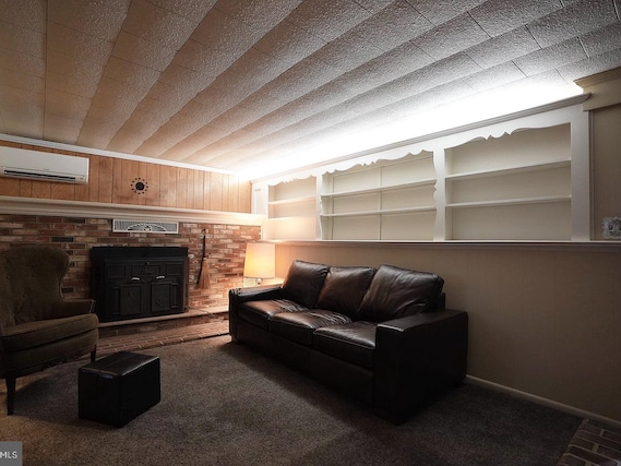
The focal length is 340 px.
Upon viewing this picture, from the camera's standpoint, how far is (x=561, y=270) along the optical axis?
2.33 m

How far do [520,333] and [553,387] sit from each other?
0.37 meters

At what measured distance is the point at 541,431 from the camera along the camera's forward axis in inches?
79.1

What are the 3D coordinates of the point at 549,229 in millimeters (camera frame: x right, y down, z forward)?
(1771, -25, 2591)

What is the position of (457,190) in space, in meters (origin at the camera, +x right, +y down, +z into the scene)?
(1.33, -0.39, 3.13)

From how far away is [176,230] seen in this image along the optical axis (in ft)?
14.5

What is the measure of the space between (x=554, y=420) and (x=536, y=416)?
9 cm

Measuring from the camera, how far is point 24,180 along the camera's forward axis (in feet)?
11.6

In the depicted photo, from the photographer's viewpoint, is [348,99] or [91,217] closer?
[348,99]

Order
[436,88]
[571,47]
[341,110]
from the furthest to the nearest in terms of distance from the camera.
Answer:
[341,110] → [436,88] → [571,47]

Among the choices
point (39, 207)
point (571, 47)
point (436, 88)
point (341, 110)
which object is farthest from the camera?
point (39, 207)

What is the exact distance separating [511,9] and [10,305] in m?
3.79

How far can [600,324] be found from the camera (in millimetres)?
2176

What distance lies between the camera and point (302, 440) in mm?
1833

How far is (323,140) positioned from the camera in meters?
3.72

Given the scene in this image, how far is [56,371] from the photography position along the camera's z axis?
265 cm

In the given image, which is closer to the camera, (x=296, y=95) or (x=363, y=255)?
(x=296, y=95)

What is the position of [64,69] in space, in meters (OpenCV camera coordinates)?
(-1.61, -1.07, 2.14)

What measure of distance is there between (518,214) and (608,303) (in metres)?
0.85

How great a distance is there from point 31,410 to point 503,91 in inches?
149

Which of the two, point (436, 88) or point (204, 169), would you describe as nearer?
point (436, 88)

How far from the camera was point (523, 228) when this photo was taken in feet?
8.92

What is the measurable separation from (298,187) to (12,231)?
337 cm
